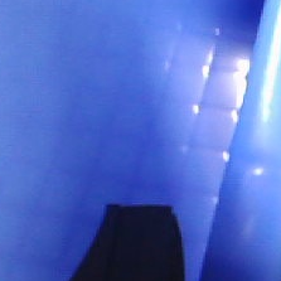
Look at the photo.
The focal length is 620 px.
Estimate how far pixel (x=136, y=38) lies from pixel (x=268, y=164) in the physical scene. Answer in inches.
8.5 in
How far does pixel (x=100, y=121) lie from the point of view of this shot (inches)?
12.2 in
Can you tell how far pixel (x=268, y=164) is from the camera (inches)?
4.6 in
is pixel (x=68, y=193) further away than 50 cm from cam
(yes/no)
No
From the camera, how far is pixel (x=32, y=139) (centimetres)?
31.0 cm
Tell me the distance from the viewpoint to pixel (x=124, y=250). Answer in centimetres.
9.9 cm
